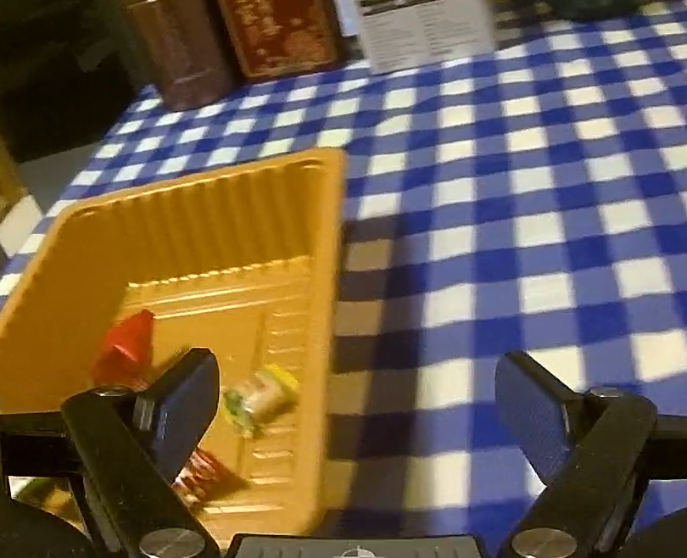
measured distance the yellow-green candy near (262, 391) to the checked tablecloth near (572, 175) ... 248 millimetres
the checked tablecloth near (572, 175) range from camera ... 406 millimetres
nearest to cam (the yellow-green candy near (262, 391)|the point at (131, 242)) ... the yellow-green candy near (262, 391)
